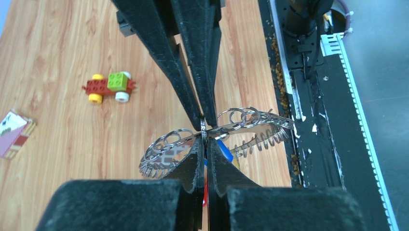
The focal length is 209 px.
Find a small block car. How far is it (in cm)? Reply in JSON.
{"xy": [109, 86], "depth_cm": 42.3}
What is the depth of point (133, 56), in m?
0.49
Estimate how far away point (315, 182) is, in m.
0.36
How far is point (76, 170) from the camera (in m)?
0.43
